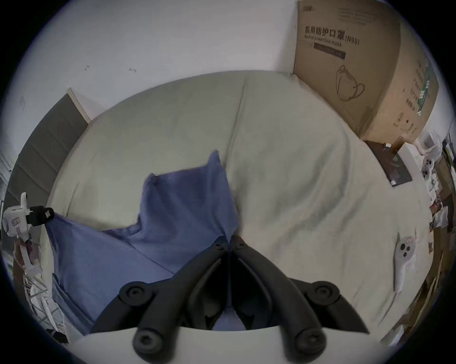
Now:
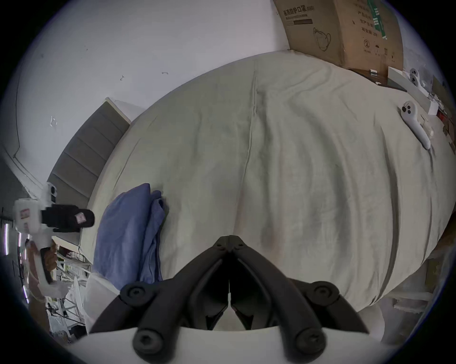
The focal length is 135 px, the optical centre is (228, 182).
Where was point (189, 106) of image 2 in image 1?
[131, 161]
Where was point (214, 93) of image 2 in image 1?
[166, 150]
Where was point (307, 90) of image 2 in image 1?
[308, 220]
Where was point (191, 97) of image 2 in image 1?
[140, 135]
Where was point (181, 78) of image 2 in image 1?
[151, 80]
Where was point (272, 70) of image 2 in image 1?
[265, 124]
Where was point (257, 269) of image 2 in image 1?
on the gripper
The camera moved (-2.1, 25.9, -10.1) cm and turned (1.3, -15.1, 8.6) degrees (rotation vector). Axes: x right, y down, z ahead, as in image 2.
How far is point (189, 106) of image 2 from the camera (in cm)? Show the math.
Same point in image 1: (131, 161)
Lens distortion: too large to triangulate
Depth by eye: about 42.5 cm
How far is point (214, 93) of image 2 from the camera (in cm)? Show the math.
Same point in image 1: (166, 150)
Lens distortion: too large to triangulate
Depth by eye: about 40.1 cm
